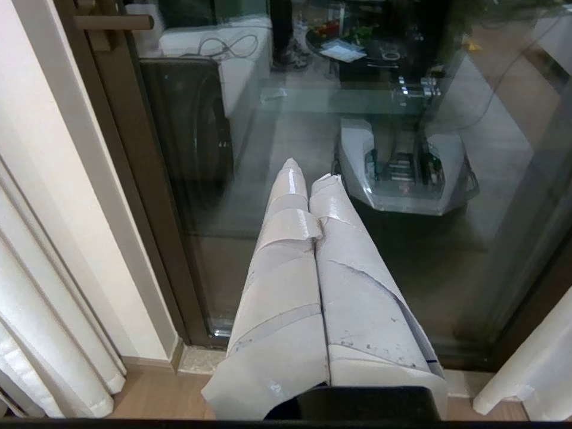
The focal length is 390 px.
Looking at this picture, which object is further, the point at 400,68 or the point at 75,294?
the point at 75,294

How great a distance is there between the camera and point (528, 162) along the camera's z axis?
0.775 m

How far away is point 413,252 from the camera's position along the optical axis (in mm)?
984

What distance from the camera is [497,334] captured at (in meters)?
1.161

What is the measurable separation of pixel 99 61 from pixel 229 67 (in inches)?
8.95

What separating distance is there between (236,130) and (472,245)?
633 millimetres

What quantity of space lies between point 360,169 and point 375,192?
0.075 m

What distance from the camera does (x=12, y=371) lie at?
851 millimetres

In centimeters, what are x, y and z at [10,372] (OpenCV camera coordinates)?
(-64.0, 36.7, 85.4)

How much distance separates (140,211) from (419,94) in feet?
2.131

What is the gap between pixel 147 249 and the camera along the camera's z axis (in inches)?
38.79

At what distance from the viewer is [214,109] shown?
73.7 centimetres

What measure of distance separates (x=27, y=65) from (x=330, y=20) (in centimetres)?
46.9

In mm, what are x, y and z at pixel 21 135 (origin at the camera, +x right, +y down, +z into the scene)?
(-455, -136, 643)

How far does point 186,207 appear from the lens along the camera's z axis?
0.922m

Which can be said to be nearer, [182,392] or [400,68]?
[400,68]

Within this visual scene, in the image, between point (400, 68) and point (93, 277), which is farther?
point (93, 277)

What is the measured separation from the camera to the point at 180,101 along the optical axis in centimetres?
72.7

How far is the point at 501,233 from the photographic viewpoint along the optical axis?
0.911 meters

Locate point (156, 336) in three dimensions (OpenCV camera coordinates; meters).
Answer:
(-0.385, 0.365, 1.119)

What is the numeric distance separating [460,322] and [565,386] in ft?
0.977
